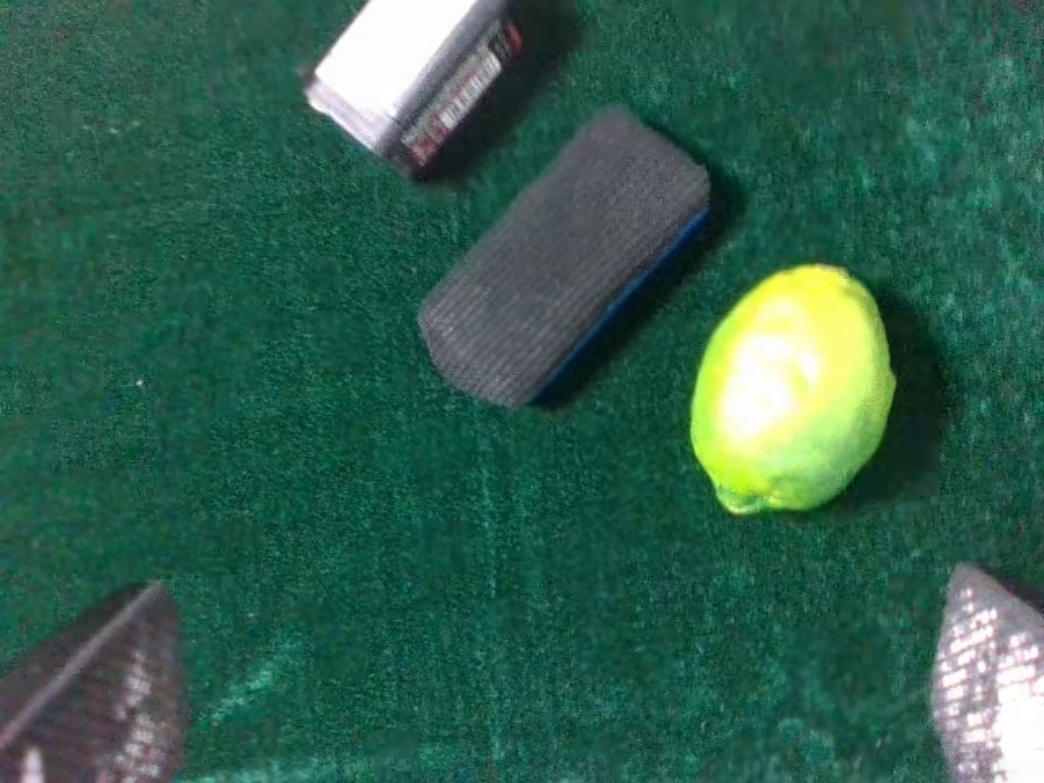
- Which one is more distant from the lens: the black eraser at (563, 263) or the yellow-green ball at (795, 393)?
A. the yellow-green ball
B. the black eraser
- B. the black eraser
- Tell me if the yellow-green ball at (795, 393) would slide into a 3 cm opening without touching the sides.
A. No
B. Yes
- A. No
